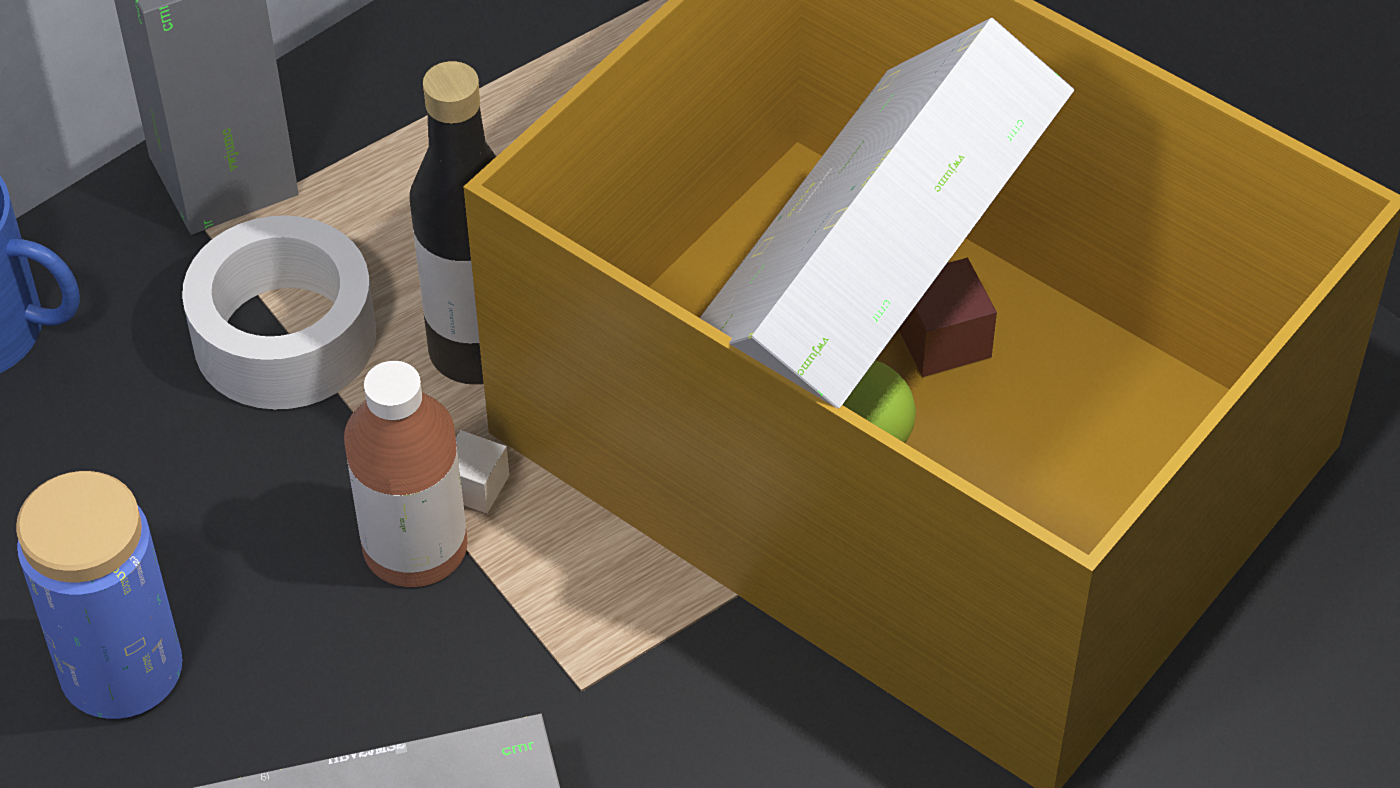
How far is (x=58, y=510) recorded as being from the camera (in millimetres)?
1568

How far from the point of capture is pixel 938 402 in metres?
1.788

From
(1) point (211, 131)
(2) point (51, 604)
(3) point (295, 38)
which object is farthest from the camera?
(3) point (295, 38)

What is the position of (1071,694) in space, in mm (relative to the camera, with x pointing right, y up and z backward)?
(190, -154, -1545)

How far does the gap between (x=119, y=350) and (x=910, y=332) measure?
1.563 feet

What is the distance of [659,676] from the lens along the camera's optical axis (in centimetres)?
168.0

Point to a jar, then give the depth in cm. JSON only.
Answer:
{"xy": [99, 594], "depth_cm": 156.4}

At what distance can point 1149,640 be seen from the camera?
1.627 m

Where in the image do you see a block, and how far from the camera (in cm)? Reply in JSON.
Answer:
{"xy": [951, 321], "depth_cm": 176.8}

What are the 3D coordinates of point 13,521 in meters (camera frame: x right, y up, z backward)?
(-0.397, -0.074, -1.746)

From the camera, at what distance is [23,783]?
1641mm

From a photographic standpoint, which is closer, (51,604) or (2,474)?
(51,604)

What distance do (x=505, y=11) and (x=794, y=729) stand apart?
578 millimetres

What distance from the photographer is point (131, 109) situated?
85.22 inches

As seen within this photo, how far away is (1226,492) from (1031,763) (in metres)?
0.179

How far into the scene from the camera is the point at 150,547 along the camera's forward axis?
1.586 m

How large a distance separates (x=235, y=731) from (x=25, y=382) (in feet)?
0.933

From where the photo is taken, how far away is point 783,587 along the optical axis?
166.9 cm

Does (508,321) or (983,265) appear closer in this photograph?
(508,321)
